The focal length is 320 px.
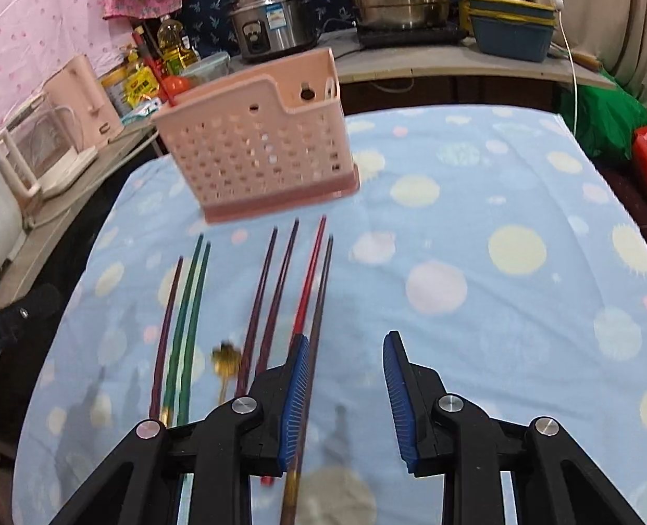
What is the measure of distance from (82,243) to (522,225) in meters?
0.797

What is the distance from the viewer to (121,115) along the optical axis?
31.09 inches

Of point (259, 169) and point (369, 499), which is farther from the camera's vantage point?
point (259, 169)

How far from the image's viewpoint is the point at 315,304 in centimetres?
25.1

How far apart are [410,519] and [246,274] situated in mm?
240

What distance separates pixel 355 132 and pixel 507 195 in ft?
0.767

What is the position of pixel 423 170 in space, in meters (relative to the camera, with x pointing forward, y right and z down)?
(0.333, 0.109, -0.101)

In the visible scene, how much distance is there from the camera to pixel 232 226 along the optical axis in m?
0.350

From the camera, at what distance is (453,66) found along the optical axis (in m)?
0.510

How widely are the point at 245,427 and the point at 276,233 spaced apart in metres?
0.261

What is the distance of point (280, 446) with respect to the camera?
0.067 metres

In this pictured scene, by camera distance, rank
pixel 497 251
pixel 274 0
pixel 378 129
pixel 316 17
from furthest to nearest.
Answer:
pixel 316 17, pixel 274 0, pixel 378 129, pixel 497 251

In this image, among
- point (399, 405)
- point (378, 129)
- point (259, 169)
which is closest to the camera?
point (399, 405)

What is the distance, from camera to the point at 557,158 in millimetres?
303

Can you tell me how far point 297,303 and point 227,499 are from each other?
210 mm

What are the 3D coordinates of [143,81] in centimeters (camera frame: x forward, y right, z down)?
(74.7, -54.9, -53.7)

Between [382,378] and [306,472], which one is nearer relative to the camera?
[306,472]

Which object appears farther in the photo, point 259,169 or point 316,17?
point 316,17

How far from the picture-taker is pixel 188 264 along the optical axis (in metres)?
0.328

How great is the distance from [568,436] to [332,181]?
1.003 ft

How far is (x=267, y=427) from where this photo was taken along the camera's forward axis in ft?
0.239

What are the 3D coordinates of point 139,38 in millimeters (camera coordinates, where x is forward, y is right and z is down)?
(773, -649, -763)

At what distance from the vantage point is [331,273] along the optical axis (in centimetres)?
26.9
